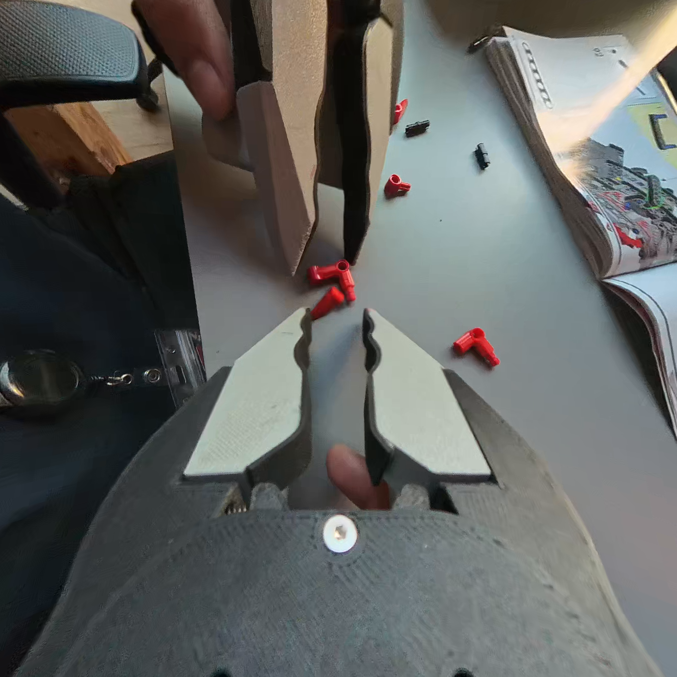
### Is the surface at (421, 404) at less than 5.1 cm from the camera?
No.

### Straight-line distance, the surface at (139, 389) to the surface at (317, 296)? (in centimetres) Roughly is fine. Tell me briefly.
Approximately 12 cm.

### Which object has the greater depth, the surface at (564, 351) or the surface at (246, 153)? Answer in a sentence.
The surface at (564, 351) lies farther out.

